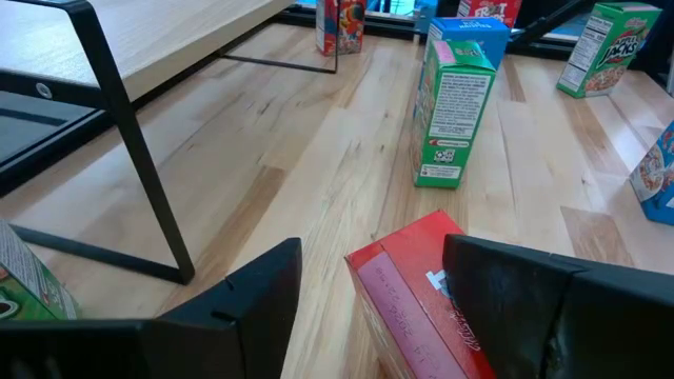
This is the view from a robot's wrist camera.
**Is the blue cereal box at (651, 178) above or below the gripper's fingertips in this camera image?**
above

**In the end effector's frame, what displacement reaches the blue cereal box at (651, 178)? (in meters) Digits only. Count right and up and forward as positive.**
0.294, -0.044, 0.221

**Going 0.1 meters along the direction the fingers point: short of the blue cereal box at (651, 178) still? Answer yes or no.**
yes

